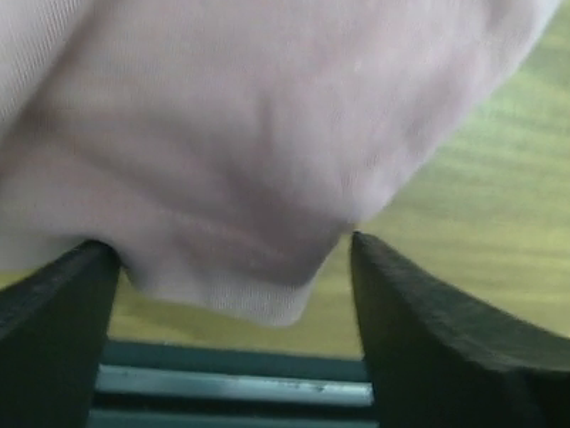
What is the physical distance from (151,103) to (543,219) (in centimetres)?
12.1

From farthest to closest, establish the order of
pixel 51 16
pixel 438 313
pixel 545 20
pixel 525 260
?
1. pixel 525 260
2. pixel 545 20
3. pixel 51 16
4. pixel 438 313

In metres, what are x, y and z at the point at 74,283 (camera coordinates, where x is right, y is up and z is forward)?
(-0.044, -0.014, 0.113)

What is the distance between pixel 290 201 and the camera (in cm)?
14.9

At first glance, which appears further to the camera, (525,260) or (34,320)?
(525,260)

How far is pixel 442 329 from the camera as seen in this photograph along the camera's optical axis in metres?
0.09

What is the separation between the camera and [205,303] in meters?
0.16

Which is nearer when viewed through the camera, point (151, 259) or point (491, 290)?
point (151, 259)

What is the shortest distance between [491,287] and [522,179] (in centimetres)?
4.0

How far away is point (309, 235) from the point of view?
0.16 meters

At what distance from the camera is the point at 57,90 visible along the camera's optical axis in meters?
0.12

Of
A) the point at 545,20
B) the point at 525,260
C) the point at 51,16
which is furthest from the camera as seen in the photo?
the point at 525,260

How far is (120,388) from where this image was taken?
180mm

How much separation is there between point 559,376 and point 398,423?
6.0cm

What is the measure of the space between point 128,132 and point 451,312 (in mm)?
83

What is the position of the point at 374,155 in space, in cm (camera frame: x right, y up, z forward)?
(2.3, 1.5, 14.7)

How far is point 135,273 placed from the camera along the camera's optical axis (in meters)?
0.15

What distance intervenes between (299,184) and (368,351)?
0.05 m

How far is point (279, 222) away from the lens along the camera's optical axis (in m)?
0.15

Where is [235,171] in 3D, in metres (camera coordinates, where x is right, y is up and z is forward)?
(-0.013, 0.011, 0.141)

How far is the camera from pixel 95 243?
0.13m

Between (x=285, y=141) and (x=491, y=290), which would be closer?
(x=285, y=141)

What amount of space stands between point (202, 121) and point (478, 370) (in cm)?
8.8
